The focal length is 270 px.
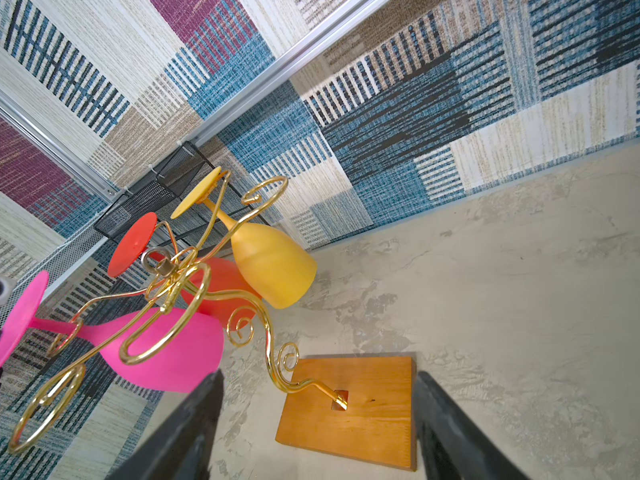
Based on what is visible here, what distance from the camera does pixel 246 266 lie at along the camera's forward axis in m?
0.321

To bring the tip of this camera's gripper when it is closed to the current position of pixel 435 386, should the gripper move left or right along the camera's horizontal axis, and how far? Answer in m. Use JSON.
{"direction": "right", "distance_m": 0.039}

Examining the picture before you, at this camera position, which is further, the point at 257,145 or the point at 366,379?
the point at 257,145

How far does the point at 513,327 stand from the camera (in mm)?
356

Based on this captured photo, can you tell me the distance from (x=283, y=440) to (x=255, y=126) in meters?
0.547

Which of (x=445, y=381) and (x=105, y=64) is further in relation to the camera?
(x=105, y=64)

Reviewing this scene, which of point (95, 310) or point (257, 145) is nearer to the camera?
point (257, 145)

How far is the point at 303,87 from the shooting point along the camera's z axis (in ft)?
1.661

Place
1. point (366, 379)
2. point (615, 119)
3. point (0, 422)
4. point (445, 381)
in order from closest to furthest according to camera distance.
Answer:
1. point (445, 381)
2. point (366, 379)
3. point (615, 119)
4. point (0, 422)

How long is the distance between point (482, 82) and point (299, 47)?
1.005 ft

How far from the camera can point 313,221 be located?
720 millimetres

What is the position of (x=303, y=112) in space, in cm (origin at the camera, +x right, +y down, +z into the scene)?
(-3.4, -24.0, 53.9)

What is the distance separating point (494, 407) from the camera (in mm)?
315

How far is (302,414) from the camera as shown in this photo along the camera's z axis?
0.422 metres

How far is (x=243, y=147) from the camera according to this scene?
2.028ft

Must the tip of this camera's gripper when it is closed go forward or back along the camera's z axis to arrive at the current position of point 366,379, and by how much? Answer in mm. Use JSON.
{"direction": "forward", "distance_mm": 304}

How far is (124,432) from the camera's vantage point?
0.683 m

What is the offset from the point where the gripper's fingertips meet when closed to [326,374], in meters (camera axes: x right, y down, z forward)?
(0.012, 0.157, 0.351)

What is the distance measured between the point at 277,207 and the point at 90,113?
1.566ft

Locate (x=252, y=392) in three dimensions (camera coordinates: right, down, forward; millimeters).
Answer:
(-135, 283, 536)

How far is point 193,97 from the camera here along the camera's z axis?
21.66 inches

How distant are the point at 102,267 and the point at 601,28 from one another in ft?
3.650

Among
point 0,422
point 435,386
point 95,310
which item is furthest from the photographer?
point 95,310

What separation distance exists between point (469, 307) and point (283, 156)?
1.514 feet

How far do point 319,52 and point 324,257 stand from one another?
1.388 ft

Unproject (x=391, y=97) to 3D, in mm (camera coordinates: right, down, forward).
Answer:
(130, -243, 491)

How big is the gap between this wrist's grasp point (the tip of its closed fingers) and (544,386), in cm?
34.1
